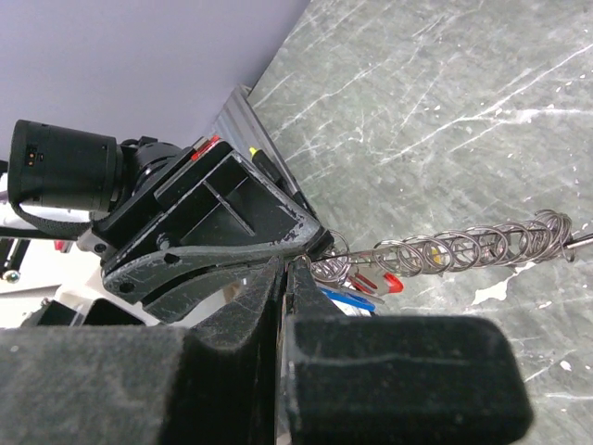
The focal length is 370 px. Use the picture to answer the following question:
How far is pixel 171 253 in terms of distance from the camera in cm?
18.1

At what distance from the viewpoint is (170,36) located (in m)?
0.566

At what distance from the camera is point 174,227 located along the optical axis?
19.5 cm

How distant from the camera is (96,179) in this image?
0.240 metres

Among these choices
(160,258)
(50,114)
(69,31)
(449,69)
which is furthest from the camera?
(50,114)

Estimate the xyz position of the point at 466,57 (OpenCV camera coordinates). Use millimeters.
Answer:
(182, -180, 402)

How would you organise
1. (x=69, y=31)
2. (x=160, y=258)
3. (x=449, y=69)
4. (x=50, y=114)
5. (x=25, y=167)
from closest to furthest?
(x=160, y=258), (x=25, y=167), (x=449, y=69), (x=69, y=31), (x=50, y=114)

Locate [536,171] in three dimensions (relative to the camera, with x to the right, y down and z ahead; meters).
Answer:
(0.223, -0.047, 0.346)

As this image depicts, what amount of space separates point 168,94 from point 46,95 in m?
0.181

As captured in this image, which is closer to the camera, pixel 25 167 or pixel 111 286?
pixel 111 286

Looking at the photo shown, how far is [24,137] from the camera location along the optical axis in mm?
218

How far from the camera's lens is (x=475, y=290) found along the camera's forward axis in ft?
1.221

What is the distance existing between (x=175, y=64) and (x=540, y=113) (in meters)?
0.535

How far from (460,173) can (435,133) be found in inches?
2.27

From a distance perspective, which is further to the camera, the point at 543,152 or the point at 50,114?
the point at 50,114

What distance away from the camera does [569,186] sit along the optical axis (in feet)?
1.073

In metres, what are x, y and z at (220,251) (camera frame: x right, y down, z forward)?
(-0.040, 0.015, 0.173)

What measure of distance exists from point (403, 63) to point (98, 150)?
1.218 feet

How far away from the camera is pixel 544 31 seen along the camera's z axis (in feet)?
1.158

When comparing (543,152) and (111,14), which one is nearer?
(543,152)

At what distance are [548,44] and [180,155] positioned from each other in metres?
0.364

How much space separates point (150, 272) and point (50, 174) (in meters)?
0.104

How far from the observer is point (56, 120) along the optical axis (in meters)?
0.585
